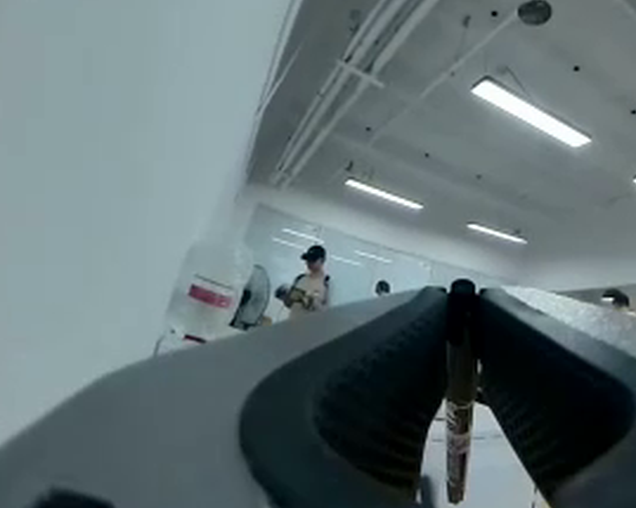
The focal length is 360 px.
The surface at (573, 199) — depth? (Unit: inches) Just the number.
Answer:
206.9
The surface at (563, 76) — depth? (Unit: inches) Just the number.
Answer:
104.4
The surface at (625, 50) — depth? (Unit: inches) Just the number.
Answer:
78.2
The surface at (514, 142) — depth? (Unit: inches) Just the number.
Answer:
164.4
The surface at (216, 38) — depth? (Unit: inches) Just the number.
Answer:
26.3
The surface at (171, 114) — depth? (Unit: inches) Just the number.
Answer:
26.4
